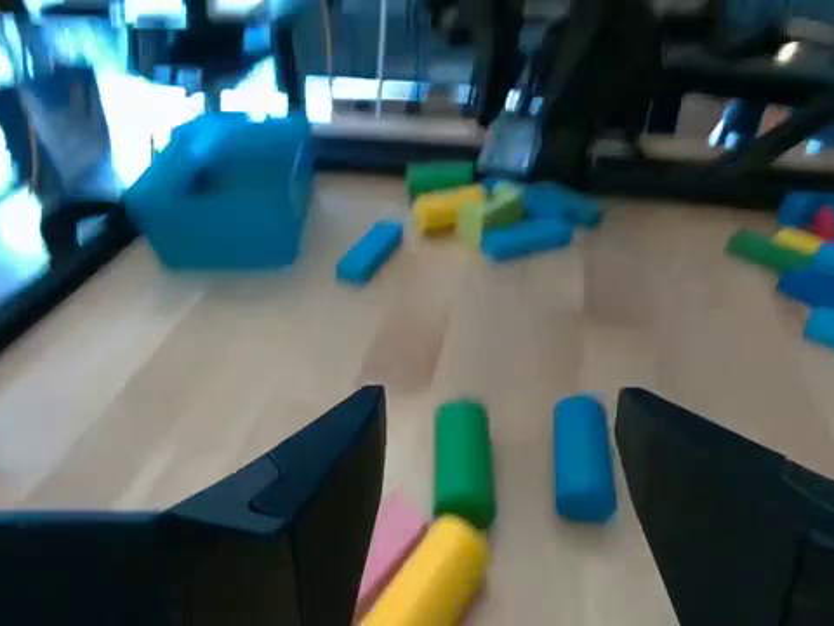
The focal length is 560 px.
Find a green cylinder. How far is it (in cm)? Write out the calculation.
Pixel: (463, 459)
Edges: (435, 464), (492, 464)
Size in the image = 492 - 435 = 57 px
Physical size ≈ 2.8 cm
Distance = focal length × physical size / size in the image = 560 × 2.8 / 57 = 27.5 cm
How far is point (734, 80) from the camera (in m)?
0.72
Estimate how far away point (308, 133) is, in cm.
51.7
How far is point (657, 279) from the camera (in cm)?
44.2
